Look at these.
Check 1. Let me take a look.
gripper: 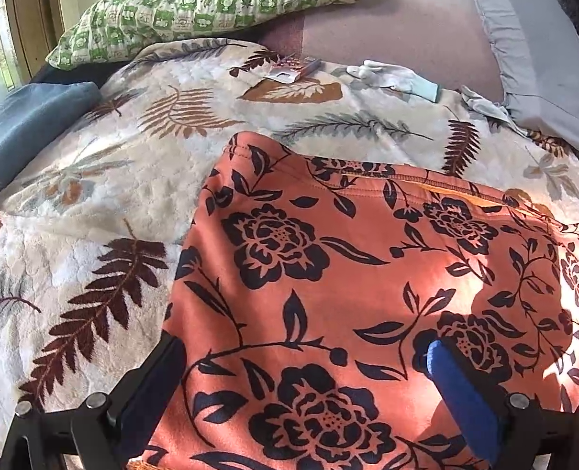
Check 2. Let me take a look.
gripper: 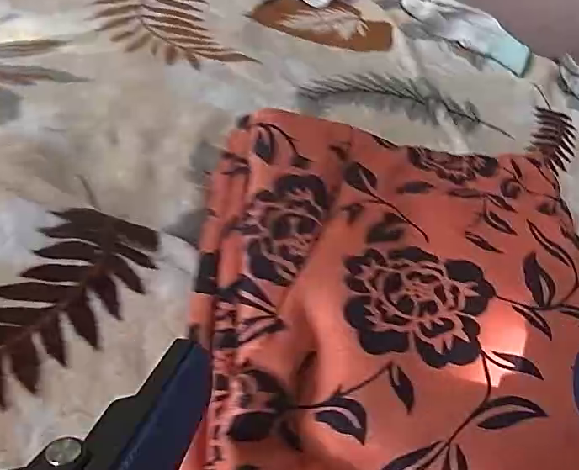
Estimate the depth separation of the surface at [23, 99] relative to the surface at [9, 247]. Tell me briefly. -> Close to 7.0 cm.
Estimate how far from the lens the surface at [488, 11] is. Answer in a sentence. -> I'd say 59.8 cm.
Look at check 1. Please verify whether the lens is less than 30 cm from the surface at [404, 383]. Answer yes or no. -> Yes
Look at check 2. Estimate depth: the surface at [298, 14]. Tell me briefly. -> Roughly 49.6 cm.
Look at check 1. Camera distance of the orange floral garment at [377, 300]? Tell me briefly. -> 18.5 cm or so.
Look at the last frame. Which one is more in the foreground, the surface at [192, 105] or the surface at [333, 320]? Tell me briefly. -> The surface at [333, 320], by the look of it.
